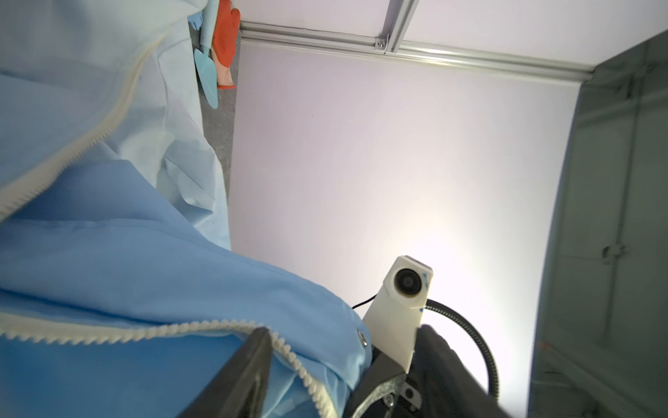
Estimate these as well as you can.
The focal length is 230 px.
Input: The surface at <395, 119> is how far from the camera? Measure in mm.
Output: 656 mm
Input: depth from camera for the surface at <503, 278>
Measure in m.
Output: 0.703 m
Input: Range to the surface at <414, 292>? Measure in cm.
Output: 18.4 cm
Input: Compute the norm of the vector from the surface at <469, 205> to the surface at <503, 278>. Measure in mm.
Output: 237 mm
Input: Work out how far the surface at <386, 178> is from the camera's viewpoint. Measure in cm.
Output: 67.1 cm
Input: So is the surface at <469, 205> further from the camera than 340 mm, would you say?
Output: Yes
